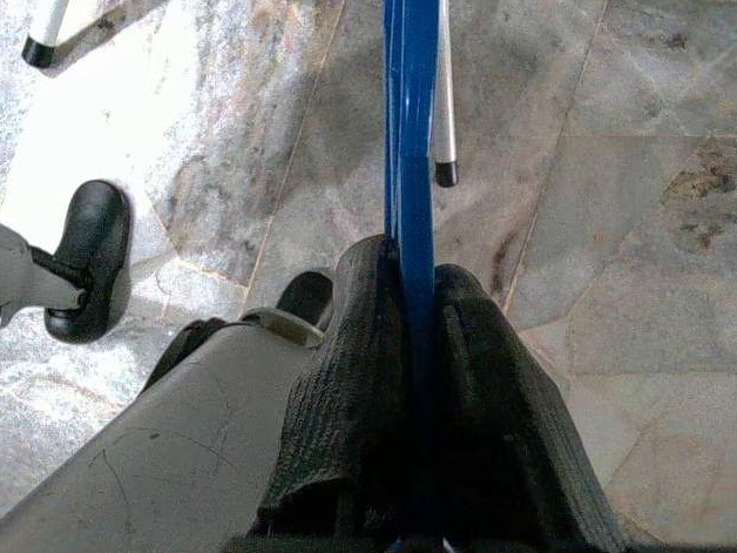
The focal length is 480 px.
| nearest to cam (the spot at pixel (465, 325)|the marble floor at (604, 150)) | the spot at pixel (465, 325) |
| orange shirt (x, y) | not in this picture |
